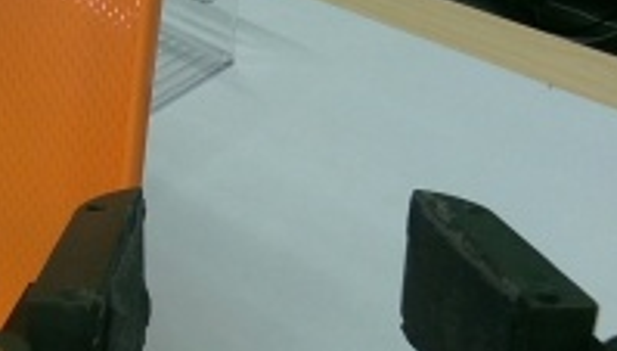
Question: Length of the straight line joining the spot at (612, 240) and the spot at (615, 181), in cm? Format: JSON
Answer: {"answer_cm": 4.4}

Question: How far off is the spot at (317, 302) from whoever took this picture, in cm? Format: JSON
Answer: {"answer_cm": 27.3}

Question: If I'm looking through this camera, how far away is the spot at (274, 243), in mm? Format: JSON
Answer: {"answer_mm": 295}

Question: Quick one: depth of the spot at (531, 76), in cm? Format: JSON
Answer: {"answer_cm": 45.0}

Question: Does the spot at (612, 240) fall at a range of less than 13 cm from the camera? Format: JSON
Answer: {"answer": false}

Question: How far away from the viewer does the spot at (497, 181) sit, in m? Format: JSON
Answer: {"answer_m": 0.341}

